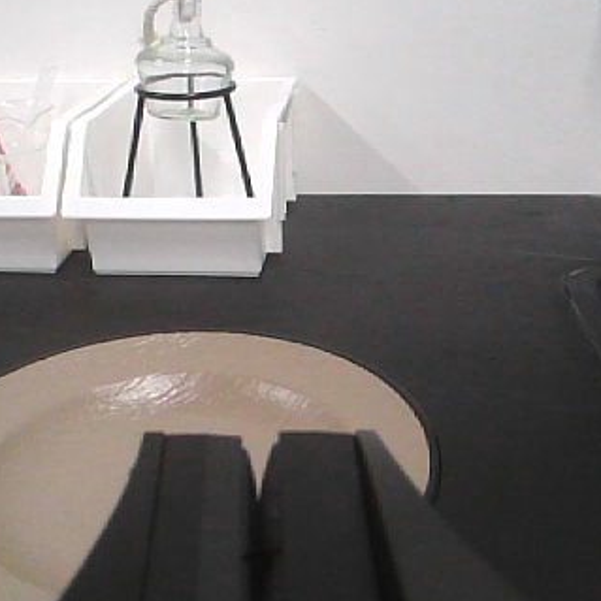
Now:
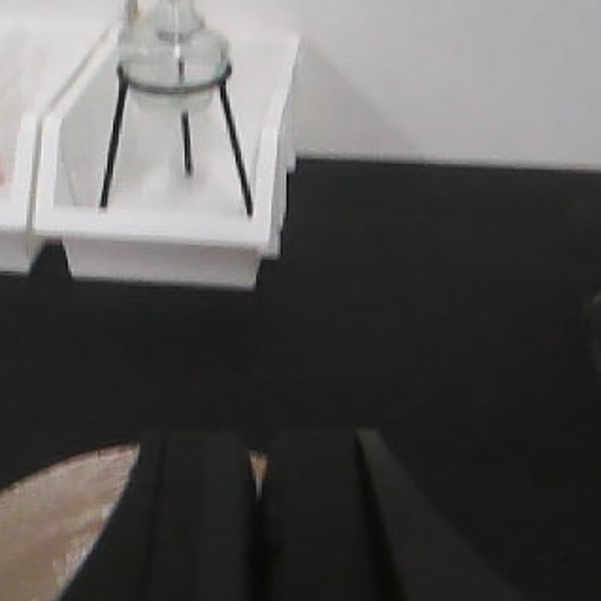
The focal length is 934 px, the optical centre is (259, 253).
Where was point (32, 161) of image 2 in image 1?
[61, 157]
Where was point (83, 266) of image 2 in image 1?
[105, 261]
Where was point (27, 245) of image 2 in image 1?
[55, 247]
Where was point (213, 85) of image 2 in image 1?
[220, 95]
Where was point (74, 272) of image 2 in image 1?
[97, 268]
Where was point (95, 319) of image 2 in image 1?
[115, 297]
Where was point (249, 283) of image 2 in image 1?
[255, 270]
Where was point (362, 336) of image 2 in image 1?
[359, 301]
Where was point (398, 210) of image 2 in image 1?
[391, 222]
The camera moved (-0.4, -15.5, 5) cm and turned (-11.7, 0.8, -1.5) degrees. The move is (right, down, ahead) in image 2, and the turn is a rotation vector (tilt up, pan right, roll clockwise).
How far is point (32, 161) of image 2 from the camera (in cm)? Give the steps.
Same point in image 1: (61, 157)
Lens distortion: small
Without the rotation = (61, 157) rotated by (11.7, -0.8, 1.5) degrees = (44, -49)
Parallax in y = -49 − 161 = -210 px
Pixels from centre = -49 − 253 = -302 px
Depth = (focal length × move down − pixels from centre × move ahead) ÷ parallax = (934 × (-15.5) − (-302) × 5) ÷ (-210) = (-14477 − (-1510)) ÷ (-210) = -12967 ÷ (-210) = 61.7 cm
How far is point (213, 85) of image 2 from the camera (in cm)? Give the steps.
Same point in image 1: (220, 95)
Lens distortion: small
Without the rotation = (220, 95) rotated by (11.7, -0.8, 1.5) degrees = (211, -113)
Parallax in y = -113 − 85 = -198 px
Pixels from centre = -113 − 253 = -366 px
Depth = (focal length × move down − pixels from centre × move ahead) ÷ parallax = (934 × (-15.5) − (-366) × 5) ÷ (-198) = (-14477 − (-1830)) ÷ (-198) = -12647 ÷ (-198) = 63.9 cm
